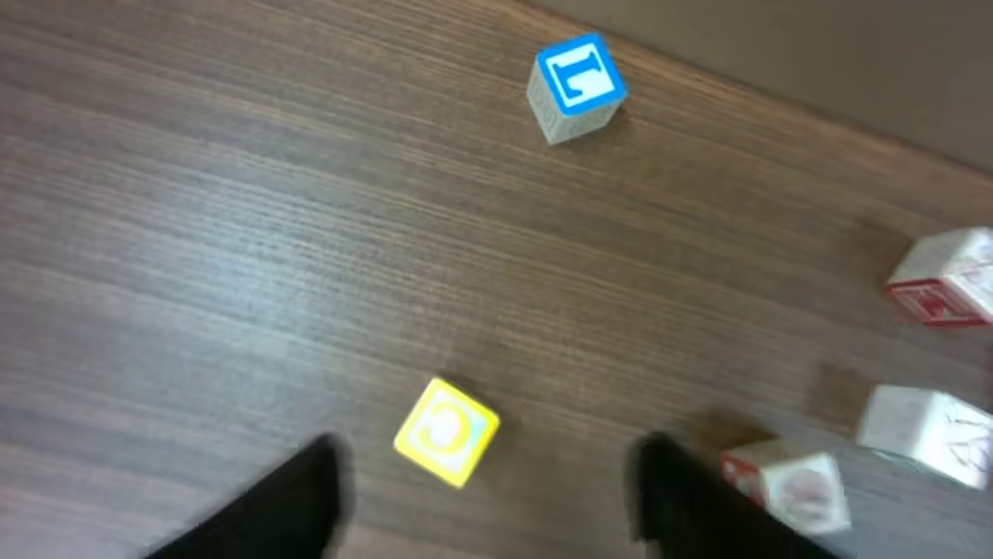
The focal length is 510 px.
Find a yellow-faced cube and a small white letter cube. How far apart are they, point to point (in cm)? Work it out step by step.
Yellow-faced cube: pixel (450, 426), depth ≈ 18.6 cm
Small white letter cube: pixel (922, 429), depth ≈ 20.4 cm
Gap in the image plane ≈ 19.2 cm
Depth gap = 20.4 − 18.6 = 1.8 cm
Total distance = √(gap in the image plane² + depth gap²) = √(19.2² + 1.8²) = 19.3 cm
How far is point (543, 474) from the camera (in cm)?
21.7
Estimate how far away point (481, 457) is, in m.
0.21
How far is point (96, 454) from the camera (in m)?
0.20
